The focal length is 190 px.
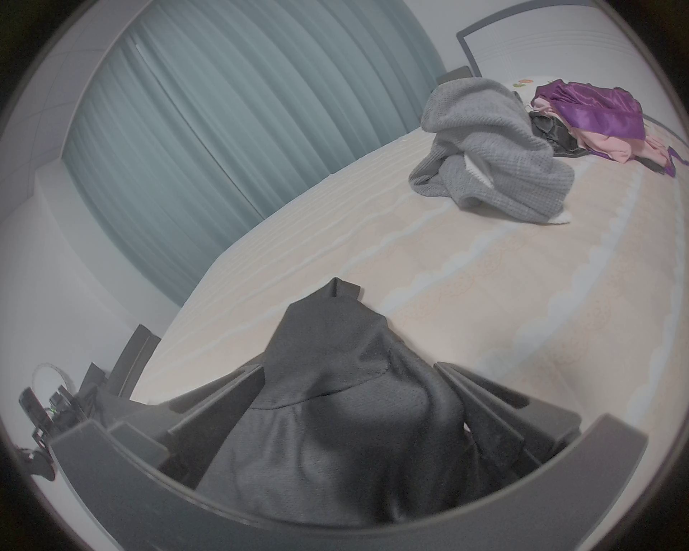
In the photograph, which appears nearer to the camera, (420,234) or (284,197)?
(420,234)

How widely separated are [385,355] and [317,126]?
1321 mm

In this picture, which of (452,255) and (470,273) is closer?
(470,273)

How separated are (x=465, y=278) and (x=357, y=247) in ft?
0.43

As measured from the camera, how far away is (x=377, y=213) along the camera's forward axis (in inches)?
10.22

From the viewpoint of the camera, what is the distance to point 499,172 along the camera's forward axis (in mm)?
111

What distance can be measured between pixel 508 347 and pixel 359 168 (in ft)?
2.33

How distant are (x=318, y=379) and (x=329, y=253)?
0.17m

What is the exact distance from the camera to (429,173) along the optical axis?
8.92 inches

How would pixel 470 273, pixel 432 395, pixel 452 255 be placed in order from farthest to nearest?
pixel 452 255, pixel 470 273, pixel 432 395

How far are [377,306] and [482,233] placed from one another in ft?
0.36

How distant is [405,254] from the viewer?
16.7 cm

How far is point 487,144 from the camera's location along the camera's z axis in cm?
11.4

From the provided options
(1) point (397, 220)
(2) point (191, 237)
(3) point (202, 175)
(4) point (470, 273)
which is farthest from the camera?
(2) point (191, 237)

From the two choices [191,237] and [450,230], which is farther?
[191,237]

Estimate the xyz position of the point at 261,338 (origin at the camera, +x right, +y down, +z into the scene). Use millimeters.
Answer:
(-93, 70, 193)

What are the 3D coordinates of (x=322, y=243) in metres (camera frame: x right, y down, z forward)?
(-0.033, -0.049, 0.285)

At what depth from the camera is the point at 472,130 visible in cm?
13.0

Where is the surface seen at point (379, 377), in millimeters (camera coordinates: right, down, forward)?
(20, 58, 96)

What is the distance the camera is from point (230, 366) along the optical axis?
184mm

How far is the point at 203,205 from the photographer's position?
1.17m

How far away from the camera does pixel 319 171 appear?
1139 millimetres

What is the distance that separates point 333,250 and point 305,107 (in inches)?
47.44
